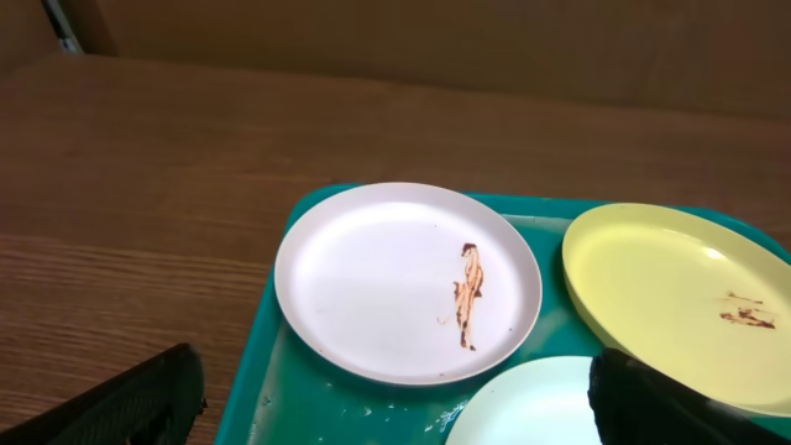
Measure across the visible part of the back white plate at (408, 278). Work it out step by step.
Real span: about 18.2 cm
Edges: (274, 284), (540, 284)
Span in pixels = 540 - 274 = 266 px
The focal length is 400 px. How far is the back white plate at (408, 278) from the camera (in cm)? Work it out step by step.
Distance = focal length * real span / span in pixels = 400 * 18.2 / 266 = 27.4 cm
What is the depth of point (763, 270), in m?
0.313
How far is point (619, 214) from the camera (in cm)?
34.7
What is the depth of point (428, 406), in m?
0.228
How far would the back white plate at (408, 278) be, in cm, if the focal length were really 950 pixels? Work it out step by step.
Distance = focal length * real span / span in pixels = 950 * 18.2 / 266 = 65.0 cm
